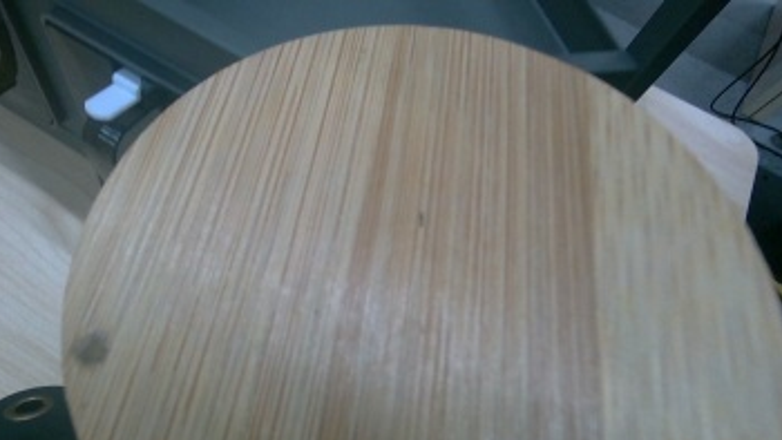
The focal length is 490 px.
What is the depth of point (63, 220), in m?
0.268
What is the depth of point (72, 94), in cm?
21.2
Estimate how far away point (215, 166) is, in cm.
6.6
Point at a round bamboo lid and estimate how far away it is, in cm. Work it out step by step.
Pixel: (427, 293)
Endpoints: (70, 281), (769, 281)
Size in pixels = 769 - 70 = 699 px
True size ≈ 8.6 cm
Distance = focal length × true size / size in pixels = 490 × 8.6 / 699 = 6.0 cm
